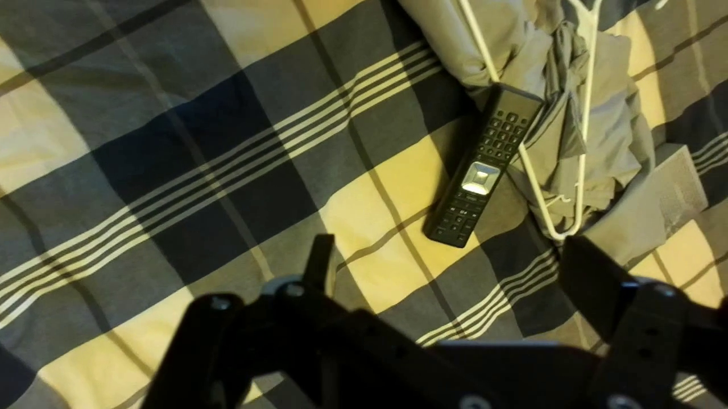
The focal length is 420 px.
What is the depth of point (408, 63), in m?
0.449
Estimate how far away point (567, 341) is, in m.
0.584
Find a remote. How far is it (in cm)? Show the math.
Pixel: (512, 109)
Opposite edges: (445, 243), (520, 89)
Span in the image = √((520 − 445)² + (243 − 89)²) = 171 px
True span ≈ 18.4 cm
Depth = focal length × true span / span in the image = 420 × 18.4 / 171 = 45.2 cm
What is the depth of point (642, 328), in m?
0.093
